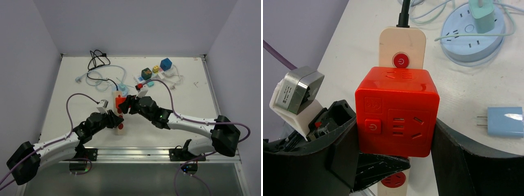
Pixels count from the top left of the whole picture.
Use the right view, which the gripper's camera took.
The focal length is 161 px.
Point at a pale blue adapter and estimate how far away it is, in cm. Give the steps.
Location: (505, 121)
Edge pixels: (505, 106), (505, 136)
Span in pixels = 136 - 106 = 30 px
True span ≈ 4.2 cm
Depth = focal length · true span / span in pixels = 161 · 4.2 / 30 = 22.5 cm
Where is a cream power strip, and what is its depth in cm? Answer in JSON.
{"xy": [402, 41], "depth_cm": 15.2}
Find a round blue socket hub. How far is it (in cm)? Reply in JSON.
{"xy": [467, 45], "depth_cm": 27.0}
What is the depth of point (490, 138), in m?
0.245
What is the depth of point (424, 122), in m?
0.116
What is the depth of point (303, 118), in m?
0.172
